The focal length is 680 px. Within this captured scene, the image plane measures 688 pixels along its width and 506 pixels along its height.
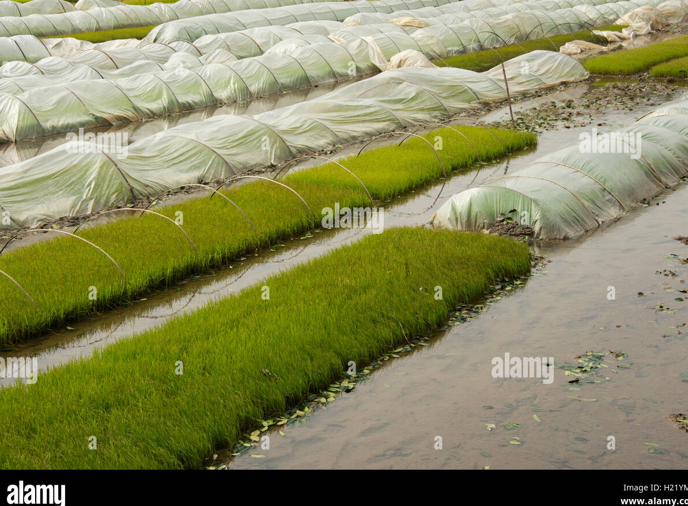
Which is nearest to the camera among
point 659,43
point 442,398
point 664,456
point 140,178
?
point 664,456

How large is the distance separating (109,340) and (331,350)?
2697 mm

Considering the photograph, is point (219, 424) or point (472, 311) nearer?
point (219, 424)

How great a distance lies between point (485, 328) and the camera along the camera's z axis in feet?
25.4

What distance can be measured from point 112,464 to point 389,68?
62.7ft

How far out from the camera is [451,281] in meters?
8.47

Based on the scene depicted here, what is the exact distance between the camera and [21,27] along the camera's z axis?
27757mm

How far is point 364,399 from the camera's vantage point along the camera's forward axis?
6.47 m

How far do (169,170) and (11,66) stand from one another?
985 cm

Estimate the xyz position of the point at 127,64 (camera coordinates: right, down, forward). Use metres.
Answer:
(-6.95, -6.06, 21.92)

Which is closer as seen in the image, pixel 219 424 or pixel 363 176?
pixel 219 424

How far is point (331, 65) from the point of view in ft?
74.3

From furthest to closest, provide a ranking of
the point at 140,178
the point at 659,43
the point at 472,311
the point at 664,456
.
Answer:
the point at 659,43, the point at 140,178, the point at 472,311, the point at 664,456

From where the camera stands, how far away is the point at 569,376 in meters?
6.61

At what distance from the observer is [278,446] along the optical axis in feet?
18.9

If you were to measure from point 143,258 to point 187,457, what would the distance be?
178 inches

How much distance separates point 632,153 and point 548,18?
19.1 m

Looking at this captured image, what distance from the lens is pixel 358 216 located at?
11.5m

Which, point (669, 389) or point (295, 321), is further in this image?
point (295, 321)

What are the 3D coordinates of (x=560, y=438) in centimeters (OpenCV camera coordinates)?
(181, 155, 569)

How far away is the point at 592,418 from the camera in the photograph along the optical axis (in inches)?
234

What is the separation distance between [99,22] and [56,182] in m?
21.6
